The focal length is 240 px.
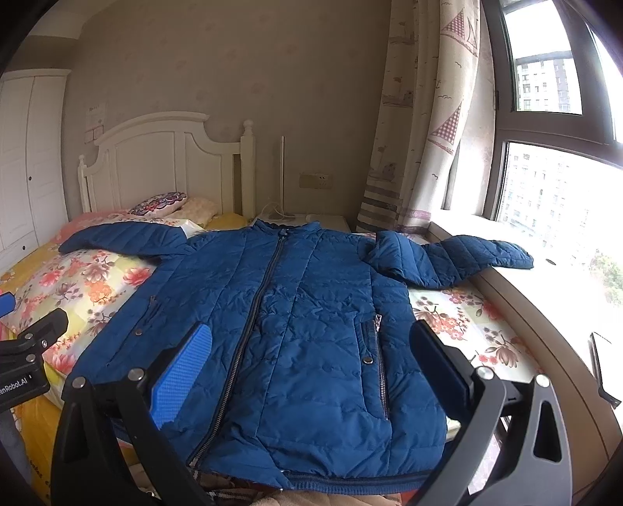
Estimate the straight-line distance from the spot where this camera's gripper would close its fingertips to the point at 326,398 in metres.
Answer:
0.140

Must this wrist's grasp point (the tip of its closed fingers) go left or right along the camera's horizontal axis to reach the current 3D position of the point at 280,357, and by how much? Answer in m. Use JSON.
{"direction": "left", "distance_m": 0.037}

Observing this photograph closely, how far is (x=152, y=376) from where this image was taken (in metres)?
0.062

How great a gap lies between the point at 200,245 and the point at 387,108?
3.239 feet

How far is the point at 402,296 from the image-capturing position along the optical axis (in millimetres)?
399

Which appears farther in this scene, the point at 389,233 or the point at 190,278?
the point at 389,233

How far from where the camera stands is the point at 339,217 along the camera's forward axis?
1.365 m

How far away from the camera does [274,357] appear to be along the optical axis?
0.868 feet

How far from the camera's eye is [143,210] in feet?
3.201

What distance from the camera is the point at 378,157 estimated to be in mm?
1019

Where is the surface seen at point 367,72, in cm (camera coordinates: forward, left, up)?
(104.6, -32.2, 104.4)

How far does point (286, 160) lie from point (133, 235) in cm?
96.4

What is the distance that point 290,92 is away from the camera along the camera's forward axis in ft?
3.648

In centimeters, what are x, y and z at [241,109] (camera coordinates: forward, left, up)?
(114.2, 39.4, 83.2)

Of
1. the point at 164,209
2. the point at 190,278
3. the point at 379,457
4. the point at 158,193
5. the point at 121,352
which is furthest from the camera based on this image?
the point at 158,193

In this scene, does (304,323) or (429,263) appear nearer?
(304,323)

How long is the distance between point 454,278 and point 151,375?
54.4 cm

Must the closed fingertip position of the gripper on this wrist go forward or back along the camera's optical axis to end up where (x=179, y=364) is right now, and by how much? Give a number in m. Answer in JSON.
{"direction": "back", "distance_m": 0.054}

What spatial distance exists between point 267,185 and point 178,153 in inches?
23.72

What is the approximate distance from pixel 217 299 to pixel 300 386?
212 mm

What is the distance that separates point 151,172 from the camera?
1.230 metres

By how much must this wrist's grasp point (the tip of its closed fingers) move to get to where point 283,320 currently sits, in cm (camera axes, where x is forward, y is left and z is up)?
(20.7, 4.1, -5.7)

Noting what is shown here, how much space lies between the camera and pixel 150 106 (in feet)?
3.527

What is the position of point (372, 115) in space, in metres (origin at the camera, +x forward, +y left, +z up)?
(1.165, -0.348, 0.798)

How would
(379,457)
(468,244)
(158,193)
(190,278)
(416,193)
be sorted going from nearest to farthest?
(379,457)
(190,278)
(468,244)
(416,193)
(158,193)

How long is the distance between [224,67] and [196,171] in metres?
0.664

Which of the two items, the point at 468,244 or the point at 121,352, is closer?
the point at 121,352
